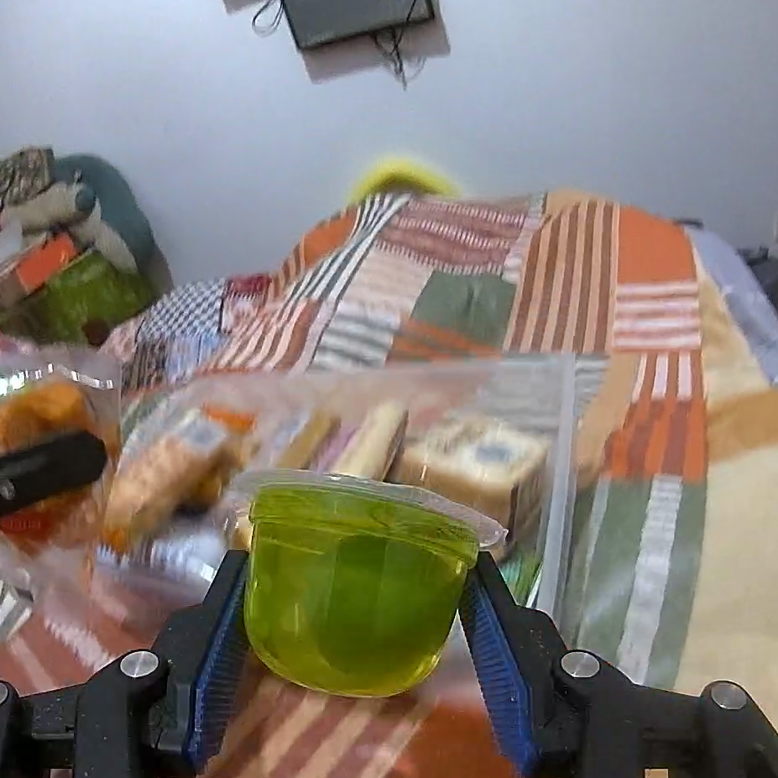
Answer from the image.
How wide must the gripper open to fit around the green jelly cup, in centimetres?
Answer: approx. 4 centimeters
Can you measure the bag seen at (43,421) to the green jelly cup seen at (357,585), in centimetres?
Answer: approx. 12 centimeters
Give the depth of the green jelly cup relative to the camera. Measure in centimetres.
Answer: approx. 10 centimeters
